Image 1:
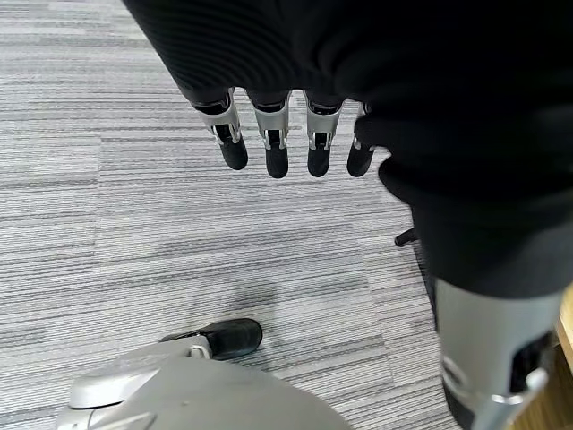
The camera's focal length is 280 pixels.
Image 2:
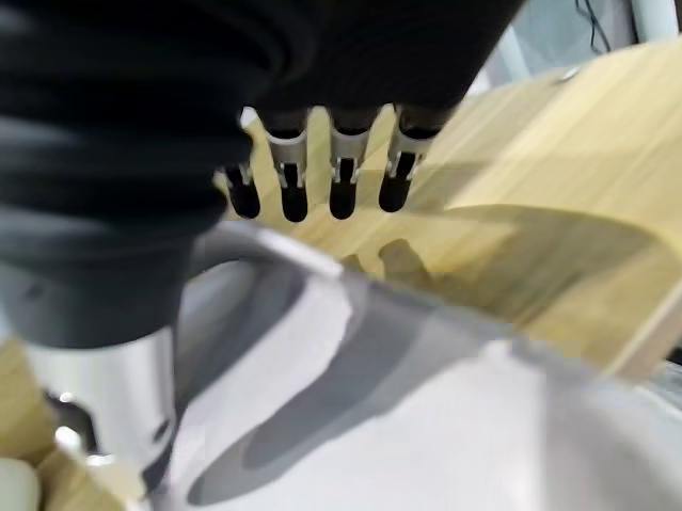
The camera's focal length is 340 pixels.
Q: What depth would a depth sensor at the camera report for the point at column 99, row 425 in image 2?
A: 2.5 in.
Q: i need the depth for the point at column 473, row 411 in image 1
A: 3.0 in.
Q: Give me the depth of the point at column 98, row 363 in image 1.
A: 17.8 in.
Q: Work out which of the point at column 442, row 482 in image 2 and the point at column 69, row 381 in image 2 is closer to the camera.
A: The point at column 69, row 381 in image 2.
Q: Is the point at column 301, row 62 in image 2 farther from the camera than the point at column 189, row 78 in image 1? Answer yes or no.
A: No.
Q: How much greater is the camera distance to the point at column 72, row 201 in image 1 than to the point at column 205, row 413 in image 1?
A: 15.6 in.
